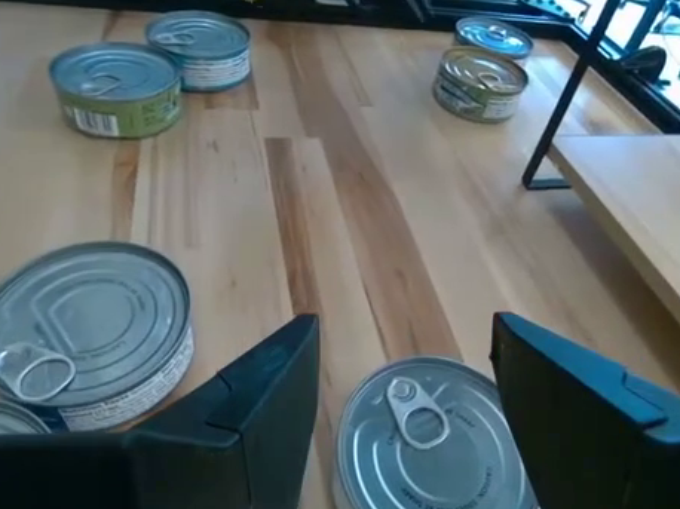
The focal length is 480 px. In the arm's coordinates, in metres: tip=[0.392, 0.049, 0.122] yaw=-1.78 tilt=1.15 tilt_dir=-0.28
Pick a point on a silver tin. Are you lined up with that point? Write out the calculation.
Silver tin: at (204, 39)
Going straight down, the gripper lands at: (356, 490)
Gap right in the picture ≈ -0.136 m
Gap up in the picture ≈ 0.347 m
Picture right, in the arm's axes = (cos(yaw), sin(yaw)) = (cos(-1.78), sin(-1.78)) = (-0.208, -0.978)
Picture up, in the arm's axes = (-sin(yaw), cos(yaw)) = (0.978, -0.208)
Move = gap right × picture right + gap up × picture up = -0.136 × (-0.208, -0.978) + 0.347 × (0.978, -0.208) = (0.368, 0.061) m
Goal = tip + move = (0.392, 0.049) + (0.368, 0.061) = (0.760, 0.110) m
Length of the move = √(0.368² + 0.061²) = 0.373 m
Lined up (within 0.02 m)? 0.373 ≥ 0.02, so no
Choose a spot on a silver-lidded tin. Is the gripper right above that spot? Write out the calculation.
Silver-lidded tin: at (82, 331)
Going straight down, the gripper lands at: (356, 490)
Gap right in the picture ≈ -0.121 m
Gap up in the picture ≈ 0.057 m
Picture right, in the arm's axes = (cos(yaw), sin(yaw)) = (cos(-1.78), sin(-1.78)) = (-0.208, -0.978)
Picture up, in the arm's axes = (-sin(yaw), cos(yaw)) = (0.978, -0.208)
Move = gap right × picture right + gap up × picture up = -0.121 × (-0.208, -0.978) + 0.057 × (0.978, -0.208) = (0.081, 0.106) m
Goal = tip + move = (0.392, 0.049) + (0.081, 0.106) = (0.473, 0.155) m
Length of the move = √(0.081² + 0.106²) = 0.133 m
Lined up (within 0.02 m)? 0.133 ≥ 0.02, so no
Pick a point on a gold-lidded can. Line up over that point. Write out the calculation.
Gold-lidded can: at (481, 80)
Going straight down, the gripper lands at: (356, 490)
Gap right in the picture ≈ 0.109 m
Gap up in the picture ≈ 0.355 m
Picture right, in the arm's axes = (cos(yaw), sin(yaw)) = (cos(-1.78), sin(-1.78)) = (-0.208, -0.978)
Picture up, in the arm's axes = (-sin(yaw), cos(yaw)) = (0.978, -0.208)
Move = gap right × picture right + gap up × picture up = 0.109 × (-0.208, -0.978) + 0.355 × (0.978, -0.208) = (0.325, -0.180) m
Goal = tip + move = (0.392, 0.049) + (0.325, -0.180) = (0.717, -0.131) m
Length of the move = √(0.325² + (-0.180)²) = 0.372 m
Lined up before the move (within 0.02 m)? 0.372 ≥ 0.02, so no
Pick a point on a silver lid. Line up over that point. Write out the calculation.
Silver lid: at (112, 70)
Going straight down, the gripper lands at: (356, 490)
Gap right in the picture ≈ -0.185 m
Gap up in the picture ≈ 0.273 m
Picture right, in the arm's axes = (cos(yaw), sin(yaw)) = (cos(-1.78), sin(-1.78)) = (-0.208, -0.978)
Picture up, in the arm's axes = (-sin(yaw), cos(yaw)) = (0.978, -0.208)
Move = gap right × picture right + gap up × picture up = -0.185 × (-0.208, -0.978) + 0.273 × (0.978, -0.208) = (0.305, 0.124) m
Goal = tip + move = (0.392, 0.049) + (0.305, 0.124) = (0.697, 0.173) m
Length of the move = √(0.305² + 0.124²) = 0.329 m
Lined up before the move (within 0.02 m)? 0.329 ≥ 0.02, so no
